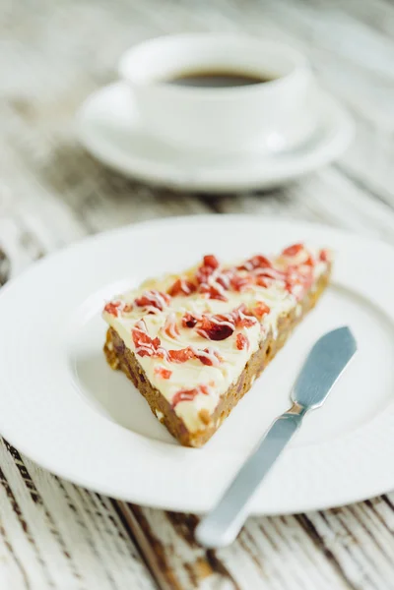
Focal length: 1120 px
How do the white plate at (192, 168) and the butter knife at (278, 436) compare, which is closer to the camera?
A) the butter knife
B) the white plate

A)

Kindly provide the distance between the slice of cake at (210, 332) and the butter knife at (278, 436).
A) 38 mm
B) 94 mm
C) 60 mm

C)

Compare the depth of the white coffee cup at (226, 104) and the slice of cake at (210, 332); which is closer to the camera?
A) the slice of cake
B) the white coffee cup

A)

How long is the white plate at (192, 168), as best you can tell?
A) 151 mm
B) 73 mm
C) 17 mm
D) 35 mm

A)

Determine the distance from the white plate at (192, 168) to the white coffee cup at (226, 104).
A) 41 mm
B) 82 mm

A)

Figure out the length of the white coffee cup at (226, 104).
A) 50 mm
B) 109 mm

B)

